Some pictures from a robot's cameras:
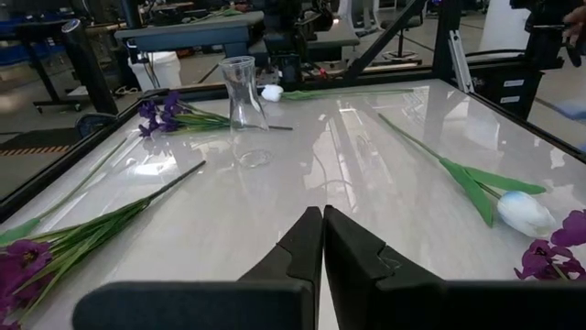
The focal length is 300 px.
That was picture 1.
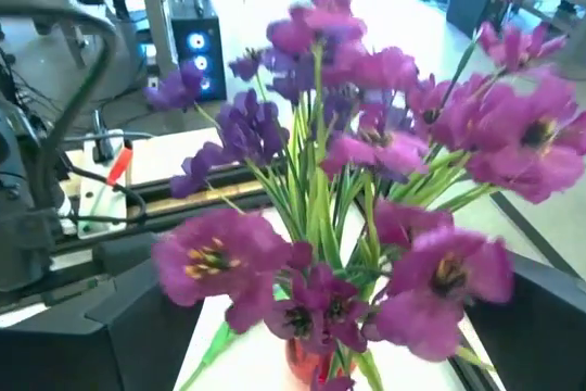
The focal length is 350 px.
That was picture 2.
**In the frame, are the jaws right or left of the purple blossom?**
Right.

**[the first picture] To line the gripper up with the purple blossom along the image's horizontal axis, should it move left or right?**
Right.

